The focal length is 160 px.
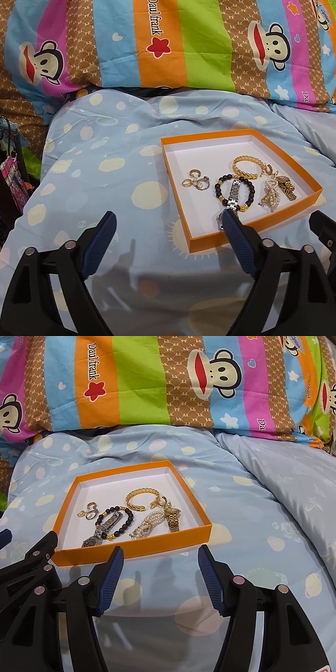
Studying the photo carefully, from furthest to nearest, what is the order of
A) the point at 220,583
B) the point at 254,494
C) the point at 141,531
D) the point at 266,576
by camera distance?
the point at 254,494, the point at 141,531, the point at 266,576, the point at 220,583

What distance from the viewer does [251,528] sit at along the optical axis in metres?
0.206

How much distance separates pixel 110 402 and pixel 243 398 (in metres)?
0.451

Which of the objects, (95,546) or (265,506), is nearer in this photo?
(95,546)

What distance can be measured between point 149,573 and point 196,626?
7.5cm

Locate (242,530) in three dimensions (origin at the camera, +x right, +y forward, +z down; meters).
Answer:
(0.105, 0.205, 0.036)

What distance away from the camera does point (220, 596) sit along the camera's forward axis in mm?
68

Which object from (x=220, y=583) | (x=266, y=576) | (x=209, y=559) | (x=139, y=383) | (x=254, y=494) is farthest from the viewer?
(x=139, y=383)

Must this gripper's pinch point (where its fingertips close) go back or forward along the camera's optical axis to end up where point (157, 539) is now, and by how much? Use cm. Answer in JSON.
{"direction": "forward", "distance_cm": 4.2}

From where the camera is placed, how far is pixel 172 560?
17.3 centimetres

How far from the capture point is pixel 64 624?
0.321ft

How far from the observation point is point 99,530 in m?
0.210

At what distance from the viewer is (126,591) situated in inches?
5.62

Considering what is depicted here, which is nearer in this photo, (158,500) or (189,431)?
(158,500)

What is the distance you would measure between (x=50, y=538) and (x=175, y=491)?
0.218 metres

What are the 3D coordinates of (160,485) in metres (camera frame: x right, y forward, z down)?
(-0.015, 0.310, -0.036)

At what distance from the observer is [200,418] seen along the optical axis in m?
0.462

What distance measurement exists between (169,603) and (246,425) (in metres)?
0.568

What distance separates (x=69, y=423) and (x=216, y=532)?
534 mm

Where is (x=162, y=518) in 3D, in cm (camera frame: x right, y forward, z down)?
(-0.8, 23.1, 2.1)

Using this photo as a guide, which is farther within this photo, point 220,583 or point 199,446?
point 199,446

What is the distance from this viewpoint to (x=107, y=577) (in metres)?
0.078

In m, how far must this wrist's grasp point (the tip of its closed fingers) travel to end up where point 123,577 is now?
0.064

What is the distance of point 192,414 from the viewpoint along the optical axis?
45.7cm

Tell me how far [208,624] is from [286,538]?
0.166 metres

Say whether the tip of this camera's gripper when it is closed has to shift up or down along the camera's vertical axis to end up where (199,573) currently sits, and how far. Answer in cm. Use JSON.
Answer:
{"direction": "down", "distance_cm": 3.4}

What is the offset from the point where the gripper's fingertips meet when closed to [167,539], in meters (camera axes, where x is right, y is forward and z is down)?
(0.004, 0.046, -0.001)
